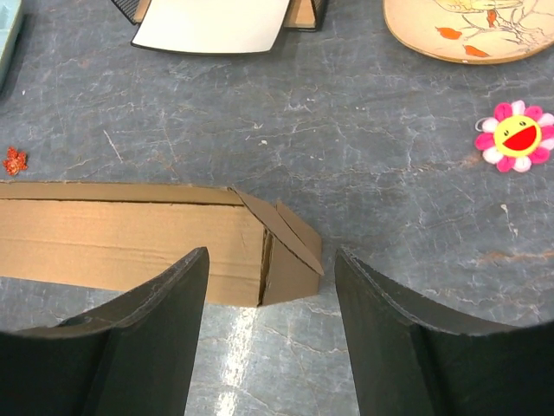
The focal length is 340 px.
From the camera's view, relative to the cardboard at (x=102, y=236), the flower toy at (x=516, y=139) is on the right.
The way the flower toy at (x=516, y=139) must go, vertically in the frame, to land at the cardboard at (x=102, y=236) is down.
